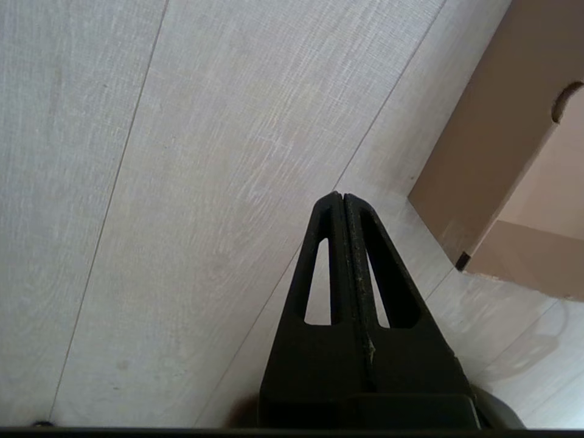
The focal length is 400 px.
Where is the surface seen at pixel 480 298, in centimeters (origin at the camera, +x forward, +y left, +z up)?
(49.3, -24.1, -10.3)

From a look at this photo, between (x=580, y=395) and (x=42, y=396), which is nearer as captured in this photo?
(x=42, y=396)

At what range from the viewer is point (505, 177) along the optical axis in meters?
0.27

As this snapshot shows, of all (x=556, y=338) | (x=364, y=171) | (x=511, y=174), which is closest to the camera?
(x=511, y=174)

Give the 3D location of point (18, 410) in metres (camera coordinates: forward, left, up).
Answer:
(0.490, 0.334, -0.235)

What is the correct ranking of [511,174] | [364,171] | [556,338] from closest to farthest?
[511,174]
[364,171]
[556,338]

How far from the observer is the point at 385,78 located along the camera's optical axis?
1.070ft

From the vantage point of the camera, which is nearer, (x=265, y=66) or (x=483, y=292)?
(x=265, y=66)

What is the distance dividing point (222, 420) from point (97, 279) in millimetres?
291

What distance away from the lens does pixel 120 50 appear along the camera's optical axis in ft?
0.94

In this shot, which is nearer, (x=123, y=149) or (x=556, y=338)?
(x=123, y=149)

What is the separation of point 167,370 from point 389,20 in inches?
17.47

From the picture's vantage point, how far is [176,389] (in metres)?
0.50

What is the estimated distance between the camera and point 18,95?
0.30 m

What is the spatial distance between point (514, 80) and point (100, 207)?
349mm

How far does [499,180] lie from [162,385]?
446 millimetres

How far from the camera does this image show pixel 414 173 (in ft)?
1.25

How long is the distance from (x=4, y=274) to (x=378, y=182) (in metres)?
0.36

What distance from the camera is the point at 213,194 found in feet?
1.18

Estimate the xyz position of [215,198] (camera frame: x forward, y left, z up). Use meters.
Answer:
(0.362, 0.069, 0.019)

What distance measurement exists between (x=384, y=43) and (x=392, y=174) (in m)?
0.12

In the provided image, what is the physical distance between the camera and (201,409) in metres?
0.53

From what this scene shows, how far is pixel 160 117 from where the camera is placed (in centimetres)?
31.7
